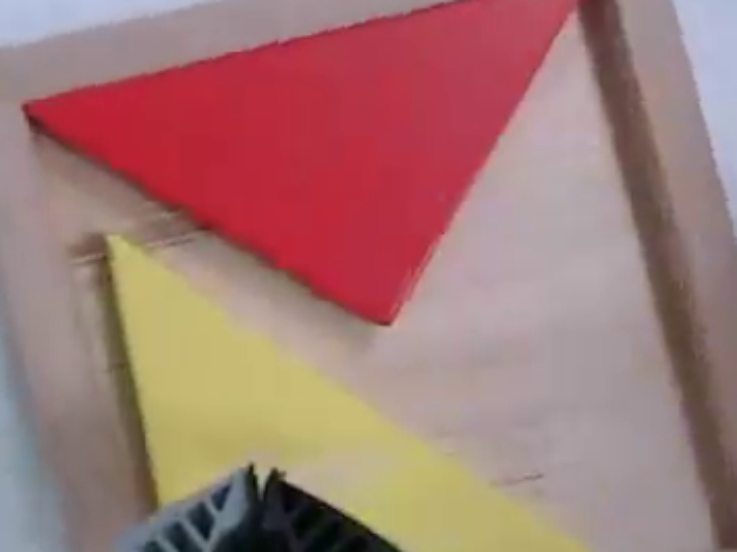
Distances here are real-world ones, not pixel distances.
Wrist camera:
(1) How far would I have to move to get from the spot at pixel (212, 231) to the spot at pixel (530, 77) in a straight line? Round it.
Solution: approximately 2 inches
(2) Depth of the spot at pixel (212, 231) from the viewer? Round it.
Solution: approximately 6 inches
(3) For this image, determine the depth of the spot at pixel (439, 84). Round it.
Solution: approximately 6 inches
(4) Depth estimate for the spot at pixel (625, 92), please. Round it.
Solution: approximately 7 inches
